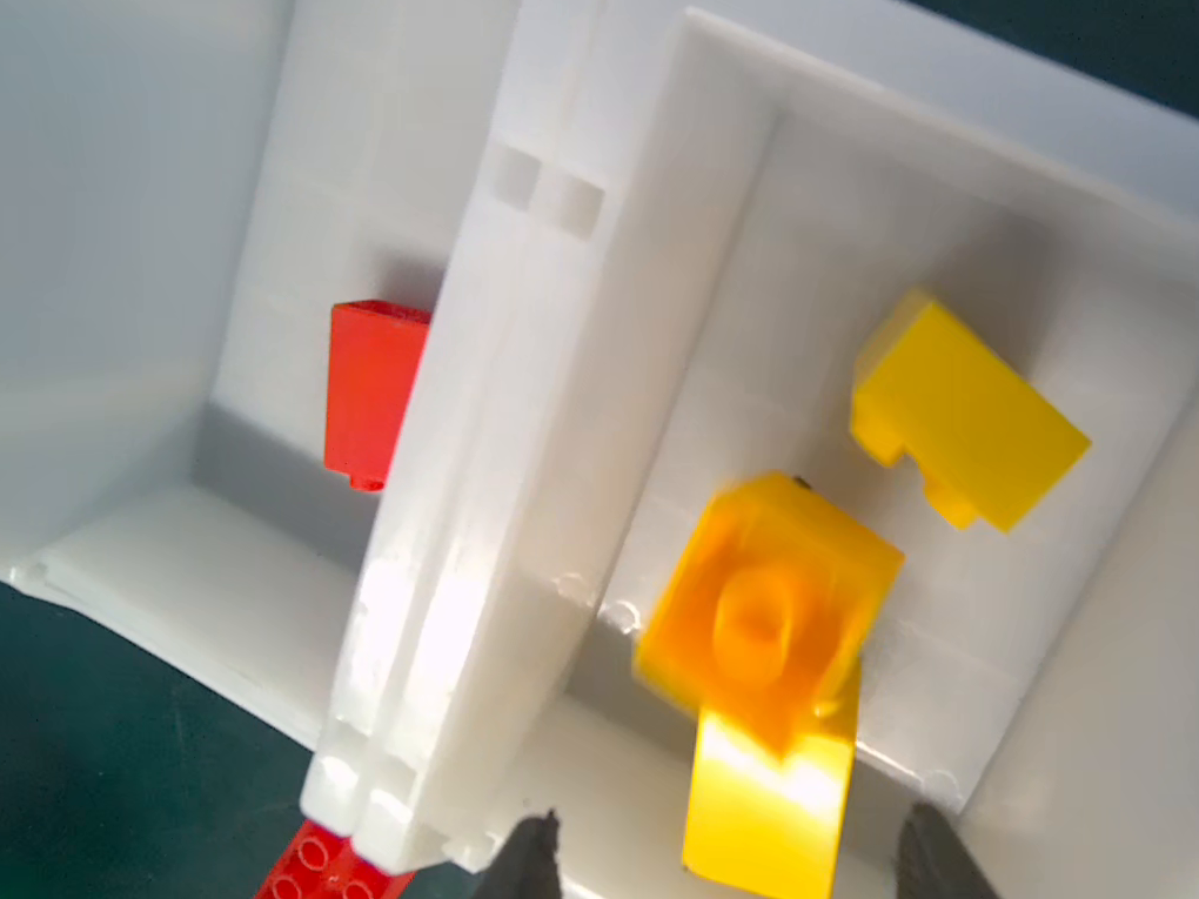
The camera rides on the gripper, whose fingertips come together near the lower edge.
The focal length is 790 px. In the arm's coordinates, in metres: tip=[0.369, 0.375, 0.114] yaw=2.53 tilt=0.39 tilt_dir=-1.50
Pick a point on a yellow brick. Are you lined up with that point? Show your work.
Yellow brick: pixel (769, 610)
Going straight down, the gripper lands at: (773, 652)
Error right in the image ≈ -0.002 m
Error up in the image ≈ 0.007 m
Image right, in the arm's axes = (cos(yaw), sin(yaw)) = (cos(2.53), sin(2.53)) = (-0.819, 0.574)
Image up, in the arm's axes = (-sin(yaw), cos(yaw)) = (-0.574, -0.819)
Move = error right × image right + error up × image up = -0.002 × (-0.819, 0.574) + 0.007 × (-0.574, -0.819) = (-0.002, -0.007) m
Target = tip + move = (0.369, 0.375) + (-0.002, -0.007) = (0.367, 0.368) m
Distance to move = √((-0.002)² + (-0.007)²) = 0.007 m
Lined up (within 0.02 m)? 0.007 < 0.02, so yes
